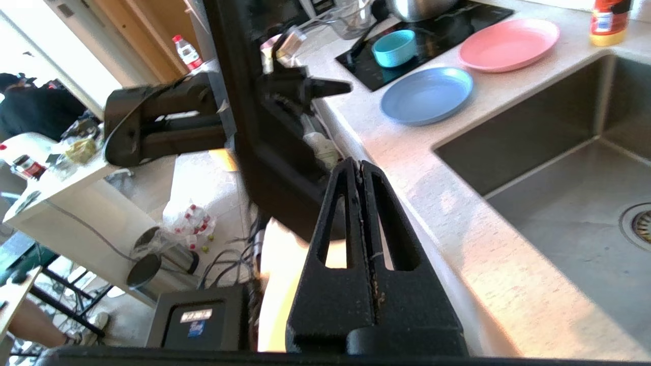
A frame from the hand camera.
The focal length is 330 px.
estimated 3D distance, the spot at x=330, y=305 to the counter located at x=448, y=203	50.9 centimetres.
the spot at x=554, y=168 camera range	72.7 centimetres.
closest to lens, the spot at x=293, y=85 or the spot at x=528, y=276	The spot at x=528, y=276.
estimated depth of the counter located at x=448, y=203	53.7 centimetres.
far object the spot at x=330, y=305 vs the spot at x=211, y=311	The spot at x=211, y=311.
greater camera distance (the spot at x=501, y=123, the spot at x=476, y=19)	The spot at x=476, y=19.
